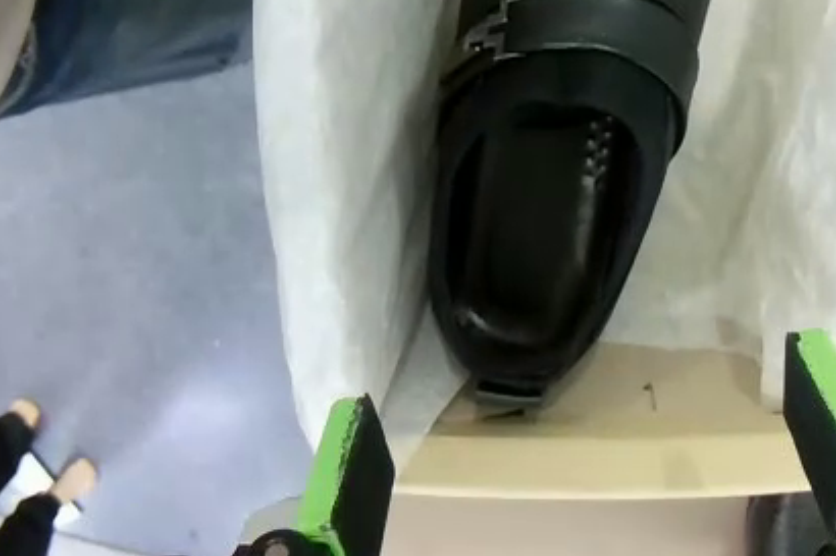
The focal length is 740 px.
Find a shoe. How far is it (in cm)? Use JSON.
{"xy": [578, 47], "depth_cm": 20.5}
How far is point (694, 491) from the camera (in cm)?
22.4
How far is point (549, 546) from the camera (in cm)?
38.7
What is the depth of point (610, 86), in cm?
20.2
